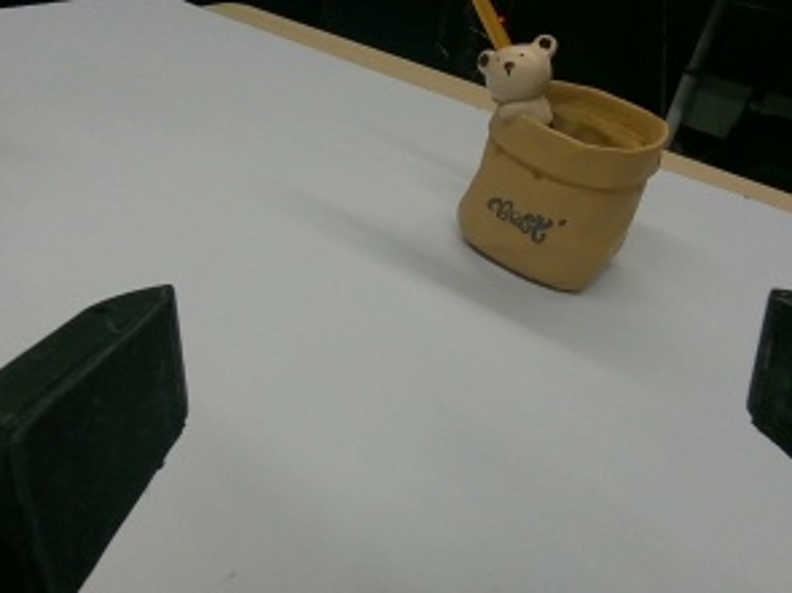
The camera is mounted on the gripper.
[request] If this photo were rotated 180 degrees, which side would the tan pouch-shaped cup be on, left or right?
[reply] left
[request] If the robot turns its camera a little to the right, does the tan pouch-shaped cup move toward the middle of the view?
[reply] yes
